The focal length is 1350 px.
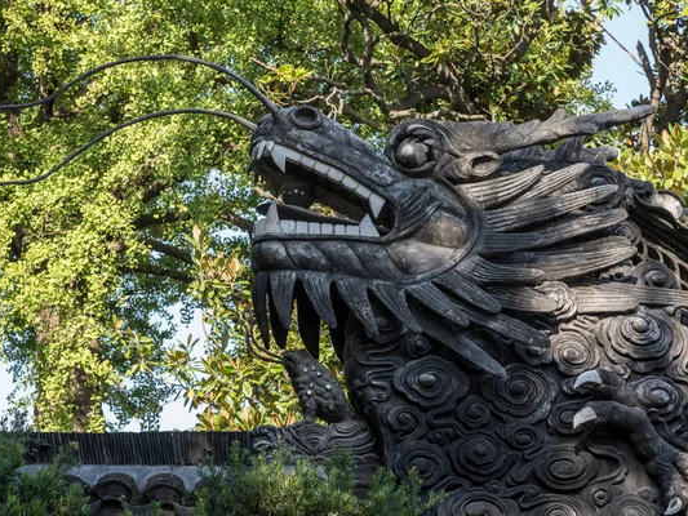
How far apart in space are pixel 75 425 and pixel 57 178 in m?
3.30

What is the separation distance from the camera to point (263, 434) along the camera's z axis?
6345mm

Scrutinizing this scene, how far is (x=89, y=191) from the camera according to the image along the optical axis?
59.1 ft

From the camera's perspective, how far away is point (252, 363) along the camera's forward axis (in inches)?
498

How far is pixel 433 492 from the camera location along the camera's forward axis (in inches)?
234

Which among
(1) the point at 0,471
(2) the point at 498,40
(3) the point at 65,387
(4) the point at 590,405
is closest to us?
(1) the point at 0,471

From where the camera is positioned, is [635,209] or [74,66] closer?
[635,209]

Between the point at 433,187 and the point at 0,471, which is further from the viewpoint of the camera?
the point at 433,187

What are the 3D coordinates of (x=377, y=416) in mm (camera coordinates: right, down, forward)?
(158, 743, 6361)

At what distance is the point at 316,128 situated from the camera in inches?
270

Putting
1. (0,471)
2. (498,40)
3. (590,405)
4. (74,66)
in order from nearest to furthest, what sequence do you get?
1. (0,471)
2. (590,405)
3. (498,40)
4. (74,66)

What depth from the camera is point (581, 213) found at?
6.87 m

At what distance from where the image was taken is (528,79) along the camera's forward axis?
13852mm

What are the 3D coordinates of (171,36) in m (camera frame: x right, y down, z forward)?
(-2.37, -3.04, 18.58)

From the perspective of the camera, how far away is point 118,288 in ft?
58.7

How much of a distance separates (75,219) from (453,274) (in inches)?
480

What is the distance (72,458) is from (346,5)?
919 centimetres

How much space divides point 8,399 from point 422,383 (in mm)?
7273

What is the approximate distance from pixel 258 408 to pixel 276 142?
5858 mm

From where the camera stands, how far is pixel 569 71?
15.4 meters

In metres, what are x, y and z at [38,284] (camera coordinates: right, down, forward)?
(-3.87, 0.33, 17.09)

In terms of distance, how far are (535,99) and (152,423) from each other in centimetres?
520

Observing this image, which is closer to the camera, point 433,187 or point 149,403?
point 433,187
